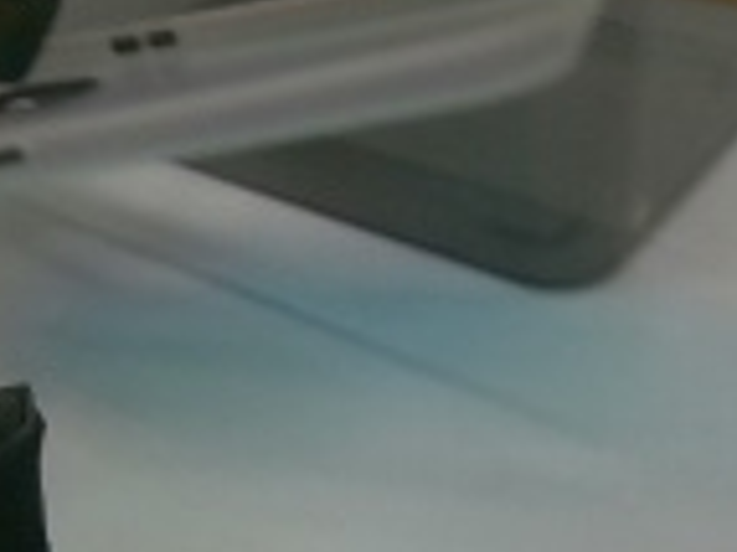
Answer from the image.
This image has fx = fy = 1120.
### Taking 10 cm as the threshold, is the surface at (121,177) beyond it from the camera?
yes

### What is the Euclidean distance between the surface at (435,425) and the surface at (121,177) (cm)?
15.2 cm

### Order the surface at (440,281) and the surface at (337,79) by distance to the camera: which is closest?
the surface at (337,79)

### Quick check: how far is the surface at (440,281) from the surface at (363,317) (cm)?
2.5 cm

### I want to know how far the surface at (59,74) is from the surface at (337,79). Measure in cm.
7.1 cm

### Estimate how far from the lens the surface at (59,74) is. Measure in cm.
25.8 cm

